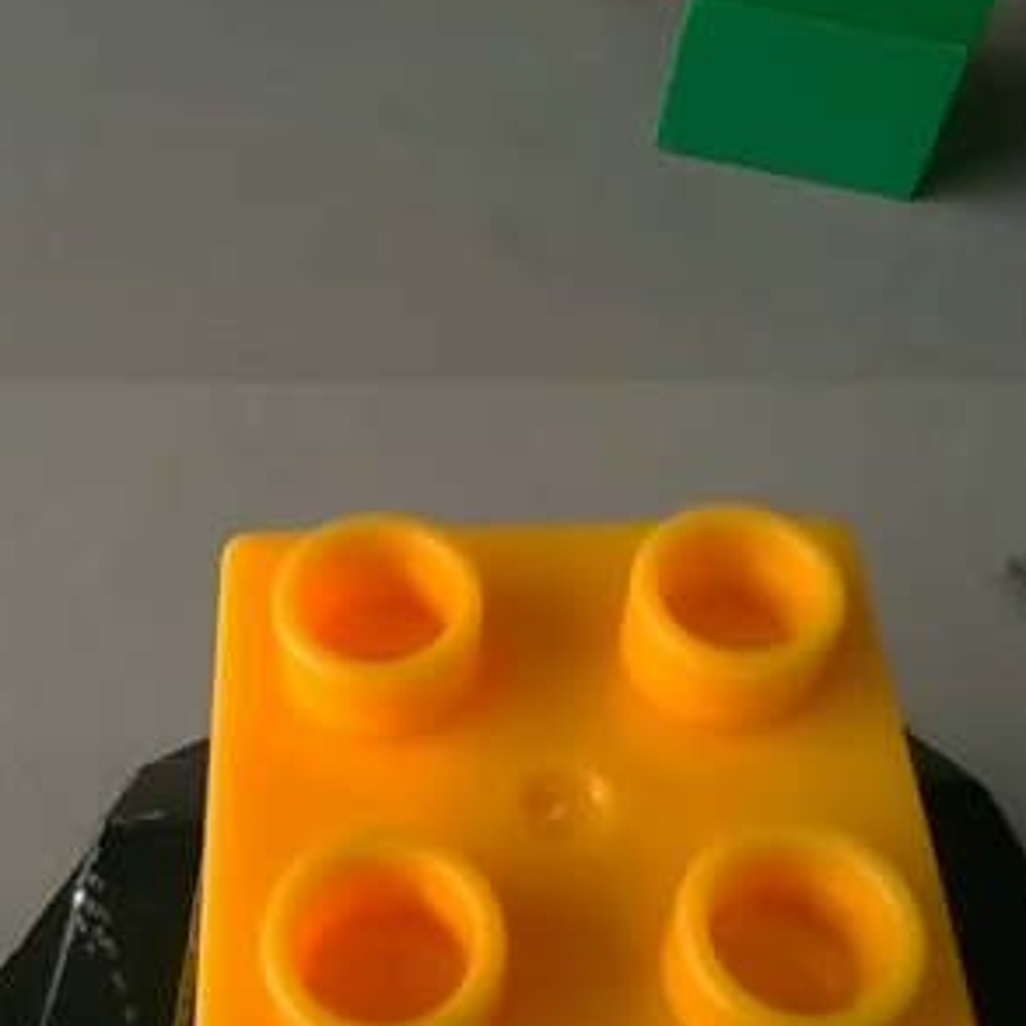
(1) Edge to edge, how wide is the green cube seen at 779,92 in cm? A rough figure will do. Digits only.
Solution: 2
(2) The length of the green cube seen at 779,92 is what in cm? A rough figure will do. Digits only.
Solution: 3
